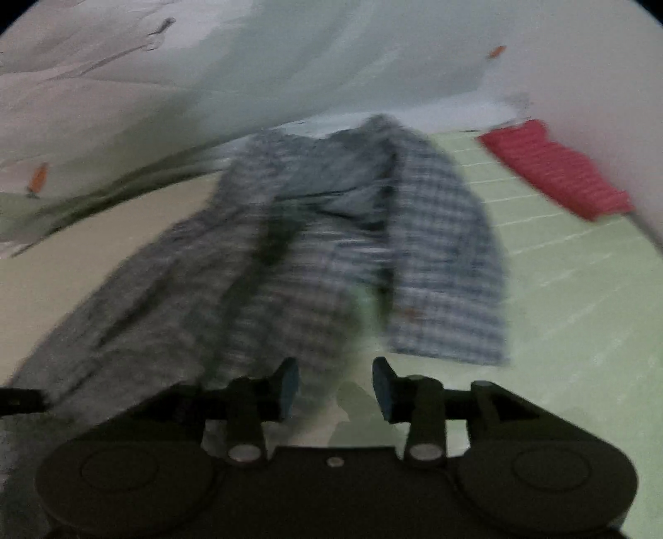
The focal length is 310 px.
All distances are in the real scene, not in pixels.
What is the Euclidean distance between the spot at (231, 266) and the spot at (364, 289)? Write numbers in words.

eleven centimetres

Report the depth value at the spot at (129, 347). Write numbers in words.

nineteen centimetres

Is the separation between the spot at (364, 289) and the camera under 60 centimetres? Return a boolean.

true

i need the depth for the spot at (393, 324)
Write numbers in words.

twenty-one centimetres

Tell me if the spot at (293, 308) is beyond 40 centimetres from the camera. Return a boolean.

false

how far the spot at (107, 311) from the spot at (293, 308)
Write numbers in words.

seventeen centimetres

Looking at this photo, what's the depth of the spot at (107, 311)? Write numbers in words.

twenty-one centimetres

